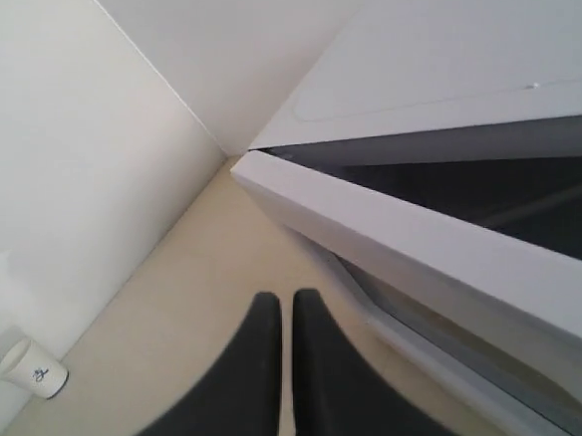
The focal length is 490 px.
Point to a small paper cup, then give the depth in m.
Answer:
(34, 367), 0.775 m

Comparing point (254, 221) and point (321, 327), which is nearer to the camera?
point (321, 327)

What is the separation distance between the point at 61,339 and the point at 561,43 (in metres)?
0.879

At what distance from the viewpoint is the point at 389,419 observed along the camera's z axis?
67mm

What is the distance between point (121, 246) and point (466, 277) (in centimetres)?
83.2

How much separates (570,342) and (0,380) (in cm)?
88.9

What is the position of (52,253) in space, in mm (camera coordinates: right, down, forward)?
(-414, 61, 855)

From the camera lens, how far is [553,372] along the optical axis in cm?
20.8

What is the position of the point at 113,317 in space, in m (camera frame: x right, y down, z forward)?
(-0.326, 0.181, 0.909)

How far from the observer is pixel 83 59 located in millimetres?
861

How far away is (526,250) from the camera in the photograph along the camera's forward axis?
203mm

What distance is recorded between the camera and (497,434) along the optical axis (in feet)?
1.351

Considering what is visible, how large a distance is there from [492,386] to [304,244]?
18.1cm

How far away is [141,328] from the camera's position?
0.827 m

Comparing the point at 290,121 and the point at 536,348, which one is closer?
the point at 536,348

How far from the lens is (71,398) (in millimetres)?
797

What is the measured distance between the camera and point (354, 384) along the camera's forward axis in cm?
7.7

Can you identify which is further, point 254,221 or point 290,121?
point 254,221
